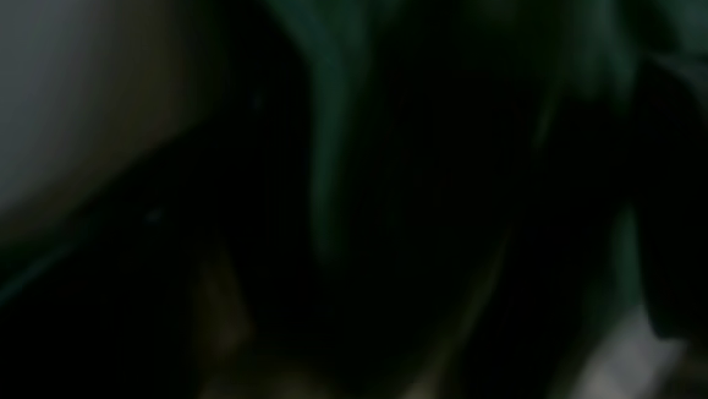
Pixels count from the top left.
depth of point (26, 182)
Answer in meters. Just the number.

0.102

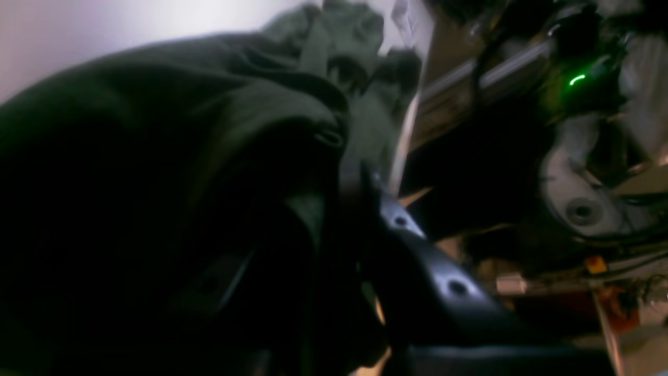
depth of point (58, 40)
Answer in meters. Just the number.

0.138

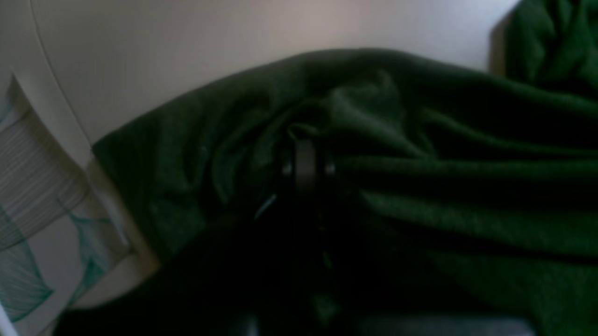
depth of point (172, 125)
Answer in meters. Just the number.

0.121

